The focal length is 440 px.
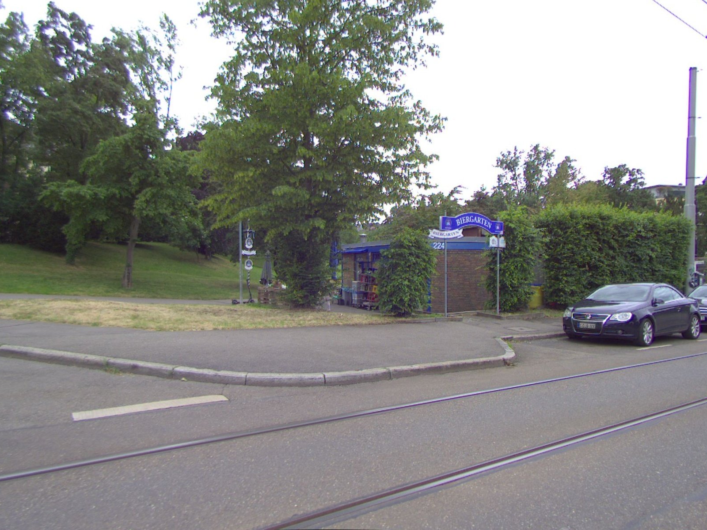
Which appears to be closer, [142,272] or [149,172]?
[149,172]

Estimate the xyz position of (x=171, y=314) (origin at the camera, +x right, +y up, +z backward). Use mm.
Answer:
(-4347, -1123, -10137)

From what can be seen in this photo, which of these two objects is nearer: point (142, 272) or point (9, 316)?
point (9, 316)

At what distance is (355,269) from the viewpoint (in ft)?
71.2

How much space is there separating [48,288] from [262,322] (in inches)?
533

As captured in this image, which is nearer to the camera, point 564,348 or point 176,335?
point 176,335

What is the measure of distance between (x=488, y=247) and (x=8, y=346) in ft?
40.7

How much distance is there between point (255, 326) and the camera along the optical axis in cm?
905

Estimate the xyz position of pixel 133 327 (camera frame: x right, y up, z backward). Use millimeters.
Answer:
(-4183, -1139, -8035)

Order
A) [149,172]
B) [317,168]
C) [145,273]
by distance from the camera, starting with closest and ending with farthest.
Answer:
1. [317,168]
2. [149,172]
3. [145,273]

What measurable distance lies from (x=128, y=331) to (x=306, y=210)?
611cm

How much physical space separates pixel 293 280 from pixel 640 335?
870cm

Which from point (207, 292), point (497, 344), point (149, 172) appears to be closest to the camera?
point (497, 344)

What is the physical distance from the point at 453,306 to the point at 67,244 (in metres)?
22.0

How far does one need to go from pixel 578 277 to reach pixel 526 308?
9.26ft

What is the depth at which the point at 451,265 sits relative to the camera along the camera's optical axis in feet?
54.2

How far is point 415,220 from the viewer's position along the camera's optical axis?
91.3 ft

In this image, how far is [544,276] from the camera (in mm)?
16182

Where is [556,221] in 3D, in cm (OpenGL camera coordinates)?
(732, 151, -1617)

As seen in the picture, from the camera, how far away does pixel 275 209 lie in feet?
39.5

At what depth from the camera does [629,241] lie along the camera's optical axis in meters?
17.8

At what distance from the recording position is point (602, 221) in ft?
53.6

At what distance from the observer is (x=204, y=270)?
35.9 meters
